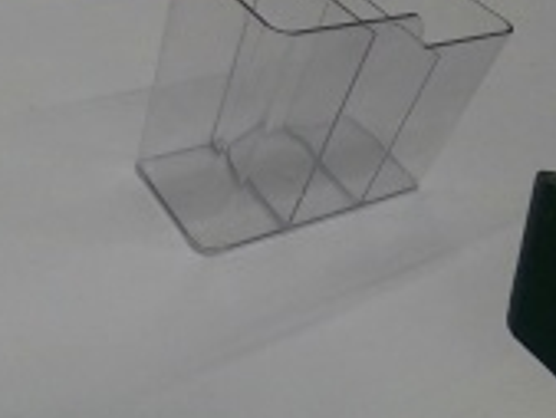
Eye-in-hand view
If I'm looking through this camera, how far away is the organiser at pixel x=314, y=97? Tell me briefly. Looks like 245 millimetres.
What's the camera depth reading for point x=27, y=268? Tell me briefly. Maybe 249 millimetres.
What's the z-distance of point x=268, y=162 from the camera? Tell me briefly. Somewhere near 257 millimetres.
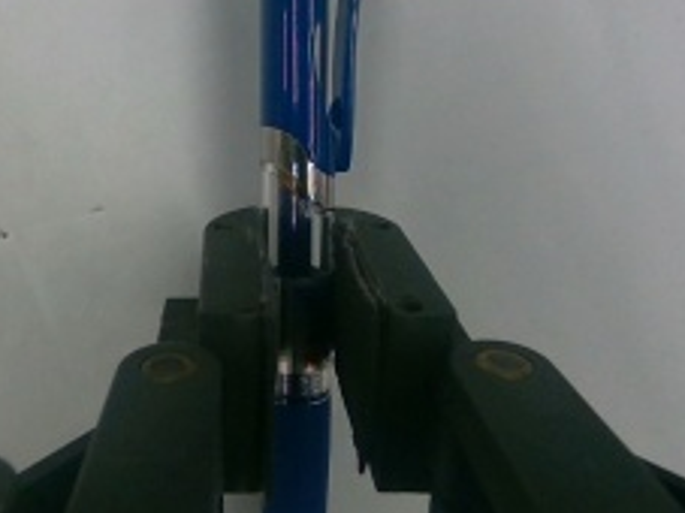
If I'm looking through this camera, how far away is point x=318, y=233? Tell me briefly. Looks like 90 millimetres.
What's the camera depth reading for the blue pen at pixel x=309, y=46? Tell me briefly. Maybe 85 millimetres.
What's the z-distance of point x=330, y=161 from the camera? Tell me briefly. Somewhere near 90 millimetres.
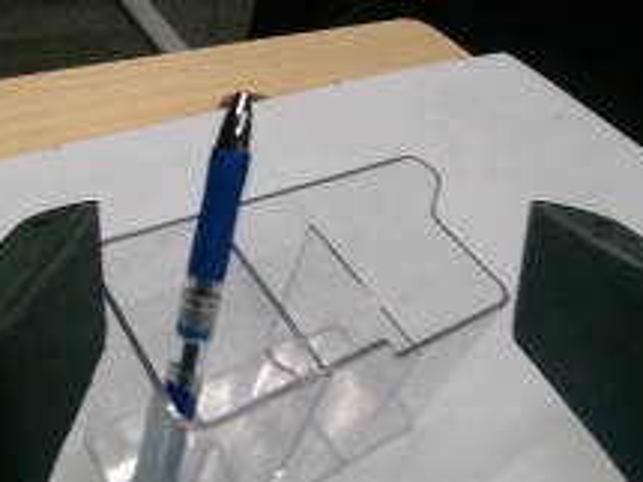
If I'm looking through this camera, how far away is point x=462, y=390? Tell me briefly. Looks like 301 millimetres.
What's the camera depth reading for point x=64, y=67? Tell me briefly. Maybe 1449 millimetres.
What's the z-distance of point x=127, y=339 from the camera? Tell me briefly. Somewhere near 158 millimetres.
